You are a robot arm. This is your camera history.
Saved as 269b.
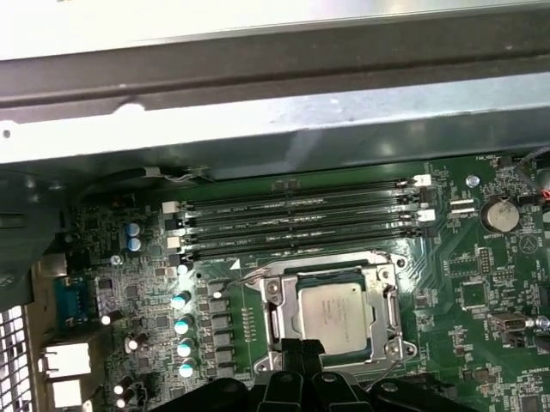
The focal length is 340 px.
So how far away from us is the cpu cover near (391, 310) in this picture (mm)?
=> Estimated at 208 mm.
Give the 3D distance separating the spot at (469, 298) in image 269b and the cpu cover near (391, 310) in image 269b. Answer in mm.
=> Best guess: 54 mm.
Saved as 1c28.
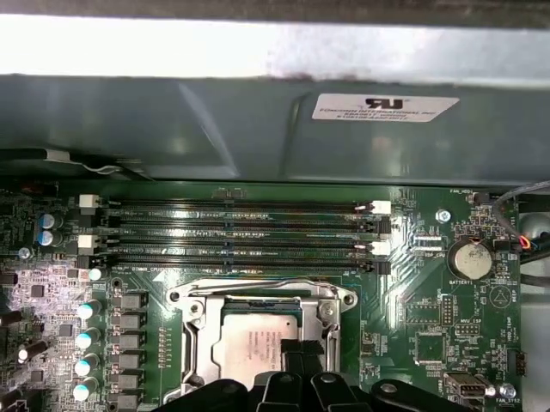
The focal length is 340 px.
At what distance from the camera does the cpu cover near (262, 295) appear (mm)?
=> Roughly 182 mm.
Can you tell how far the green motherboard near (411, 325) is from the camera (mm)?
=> 185 mm, roughly.
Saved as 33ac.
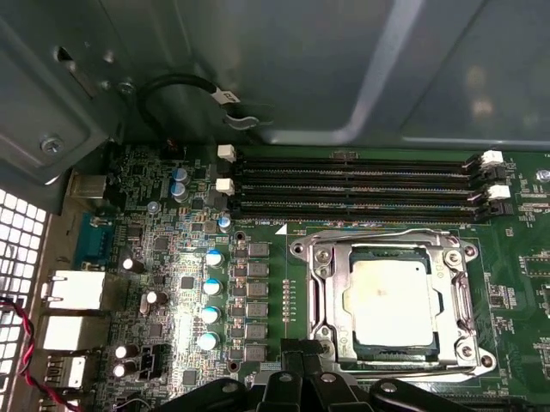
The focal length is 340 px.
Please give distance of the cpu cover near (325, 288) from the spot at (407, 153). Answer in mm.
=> Just about 95 mm.
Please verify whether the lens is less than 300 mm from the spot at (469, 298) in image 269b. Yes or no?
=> yes
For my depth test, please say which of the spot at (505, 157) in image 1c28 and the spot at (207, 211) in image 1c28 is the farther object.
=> The spot at (207, 211) in image 1c28 is more distant.
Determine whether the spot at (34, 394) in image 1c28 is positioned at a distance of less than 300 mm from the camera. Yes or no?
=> yes
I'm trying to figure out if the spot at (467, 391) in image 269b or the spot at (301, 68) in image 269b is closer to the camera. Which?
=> The spot at (301, 68) in image 269b is the nearer one.
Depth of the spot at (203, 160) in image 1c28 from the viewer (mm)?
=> Estimated at 148 mm.
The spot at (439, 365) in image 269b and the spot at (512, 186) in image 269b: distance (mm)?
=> Around 124 mm, point to point.
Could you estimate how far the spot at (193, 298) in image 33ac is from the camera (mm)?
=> Somewhere near 178 mm.
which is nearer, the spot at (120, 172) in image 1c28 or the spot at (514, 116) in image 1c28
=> The spot at (514, 116) in image 1c28 is nearer.
